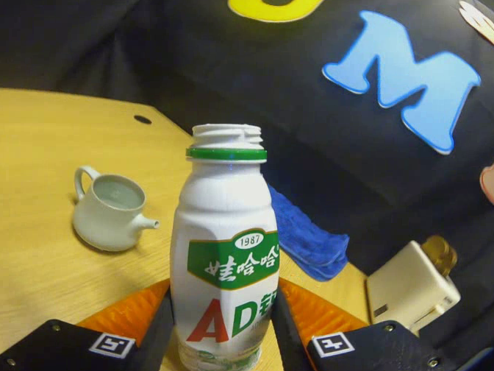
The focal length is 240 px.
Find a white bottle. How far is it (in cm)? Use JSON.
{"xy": [225, 237], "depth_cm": 9.2}
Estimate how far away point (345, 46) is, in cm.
41.6
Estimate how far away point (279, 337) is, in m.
0.09
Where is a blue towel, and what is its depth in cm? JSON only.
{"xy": [313, 246], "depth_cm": 42.2}
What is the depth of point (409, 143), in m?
0.40
